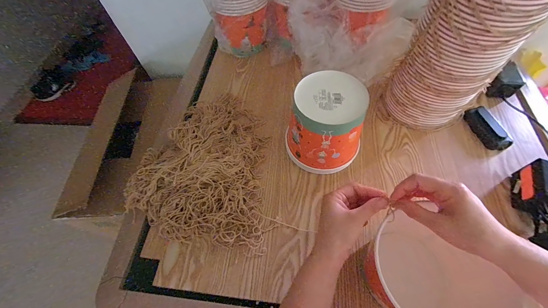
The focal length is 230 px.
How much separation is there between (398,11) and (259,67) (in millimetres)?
372

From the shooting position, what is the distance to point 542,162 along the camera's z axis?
409mm

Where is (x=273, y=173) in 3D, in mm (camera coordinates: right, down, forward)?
(-1, 42, 502)

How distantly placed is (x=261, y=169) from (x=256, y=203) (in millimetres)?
76

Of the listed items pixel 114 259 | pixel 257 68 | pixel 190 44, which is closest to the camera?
pixel 114 259

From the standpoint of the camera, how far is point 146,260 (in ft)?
1.39

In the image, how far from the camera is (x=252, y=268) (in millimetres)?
413

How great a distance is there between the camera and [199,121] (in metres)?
0.53

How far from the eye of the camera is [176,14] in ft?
3.14

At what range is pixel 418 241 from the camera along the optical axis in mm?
410

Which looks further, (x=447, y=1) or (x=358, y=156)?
(x=358, y=156)

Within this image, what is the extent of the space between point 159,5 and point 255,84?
62.4cm

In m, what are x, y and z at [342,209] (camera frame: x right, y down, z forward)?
(0.090, 0.072, 0.306)

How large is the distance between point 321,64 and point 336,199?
409 mm

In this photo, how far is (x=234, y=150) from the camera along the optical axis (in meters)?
0.49

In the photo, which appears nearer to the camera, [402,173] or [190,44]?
[402,173]

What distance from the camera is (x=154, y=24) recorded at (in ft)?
3.17

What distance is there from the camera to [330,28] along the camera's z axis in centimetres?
58.7

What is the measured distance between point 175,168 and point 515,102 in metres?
0.79

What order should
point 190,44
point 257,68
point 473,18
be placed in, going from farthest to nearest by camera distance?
point 190,44 > point 257,68 > point 473,18

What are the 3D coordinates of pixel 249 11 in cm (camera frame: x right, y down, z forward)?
(-6.1, -35.7, 58.7)

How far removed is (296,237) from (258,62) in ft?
1.61

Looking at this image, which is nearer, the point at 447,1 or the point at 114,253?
the point at 447,1
